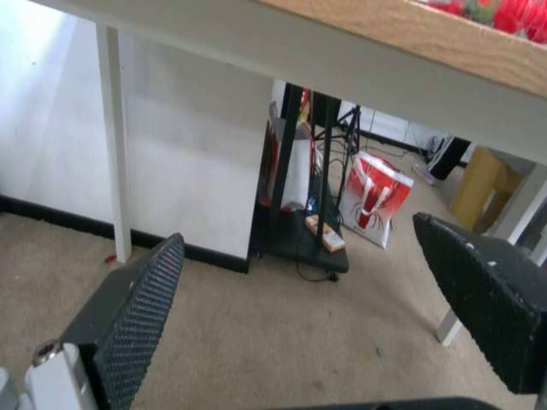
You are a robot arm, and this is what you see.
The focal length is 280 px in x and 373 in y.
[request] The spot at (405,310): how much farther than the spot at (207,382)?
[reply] 16 inches.
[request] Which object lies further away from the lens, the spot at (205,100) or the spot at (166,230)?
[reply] The spot at (166,230).
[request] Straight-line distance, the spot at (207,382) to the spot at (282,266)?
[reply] 19 inches.
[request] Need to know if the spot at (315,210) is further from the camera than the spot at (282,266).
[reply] Yes.
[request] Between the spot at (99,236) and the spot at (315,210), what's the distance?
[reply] 36 inches.
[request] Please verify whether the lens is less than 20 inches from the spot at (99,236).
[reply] No.
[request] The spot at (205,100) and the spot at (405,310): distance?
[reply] 38 inches.
